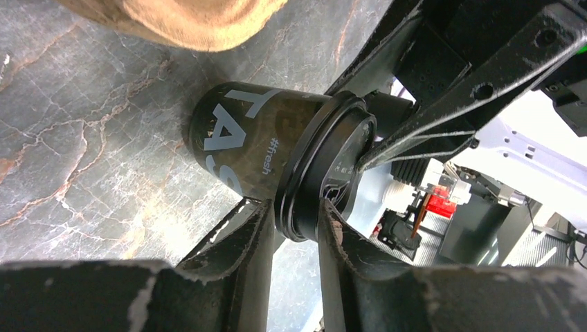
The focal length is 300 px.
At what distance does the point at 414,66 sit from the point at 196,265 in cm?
20.1

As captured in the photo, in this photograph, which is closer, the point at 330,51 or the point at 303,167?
the point at 303,167

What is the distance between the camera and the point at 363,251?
83mm

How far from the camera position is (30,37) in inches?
4.55

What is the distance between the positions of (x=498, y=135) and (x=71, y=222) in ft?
1.371

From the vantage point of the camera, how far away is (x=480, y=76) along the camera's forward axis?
0.152 meters

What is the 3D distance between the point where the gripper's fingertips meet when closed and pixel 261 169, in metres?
0.027

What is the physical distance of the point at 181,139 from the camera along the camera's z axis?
0.194 metres

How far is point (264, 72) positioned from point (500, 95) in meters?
0.161

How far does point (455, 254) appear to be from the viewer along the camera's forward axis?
388.0 centimetres

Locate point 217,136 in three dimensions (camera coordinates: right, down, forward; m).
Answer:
(-0.048, -0.018, 0.178)

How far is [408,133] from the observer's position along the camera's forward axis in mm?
173

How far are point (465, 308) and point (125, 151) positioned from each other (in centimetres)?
17.7

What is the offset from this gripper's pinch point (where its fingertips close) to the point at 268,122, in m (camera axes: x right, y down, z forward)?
(-0.014, -0.043, 0.011)

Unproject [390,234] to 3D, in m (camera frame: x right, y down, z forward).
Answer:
(1.199, 0.879, 3.908)

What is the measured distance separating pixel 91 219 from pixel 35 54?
86 mm

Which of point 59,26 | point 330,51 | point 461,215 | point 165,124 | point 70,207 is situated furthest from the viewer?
point 461,215

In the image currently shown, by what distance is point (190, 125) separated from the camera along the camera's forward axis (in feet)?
0.633

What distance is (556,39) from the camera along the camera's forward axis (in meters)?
0.133

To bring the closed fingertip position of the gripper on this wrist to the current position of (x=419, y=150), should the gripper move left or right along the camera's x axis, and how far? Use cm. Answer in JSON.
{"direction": "right", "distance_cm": 8.5}

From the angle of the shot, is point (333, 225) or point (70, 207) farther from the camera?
point (70, 207)

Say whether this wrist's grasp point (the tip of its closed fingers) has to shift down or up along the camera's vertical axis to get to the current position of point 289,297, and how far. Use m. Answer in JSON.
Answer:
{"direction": "down", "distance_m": 0.190}

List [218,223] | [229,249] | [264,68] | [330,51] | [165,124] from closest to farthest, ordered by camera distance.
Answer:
[229,249]
[165,124]
[264,68]
[218,223]
[330,51]

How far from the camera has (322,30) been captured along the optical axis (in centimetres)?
28.6

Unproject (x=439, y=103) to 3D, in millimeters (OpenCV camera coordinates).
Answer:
(78, -35, 165)

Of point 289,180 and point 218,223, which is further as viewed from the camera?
point 218,223

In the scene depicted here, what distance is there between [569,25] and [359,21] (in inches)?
9.72
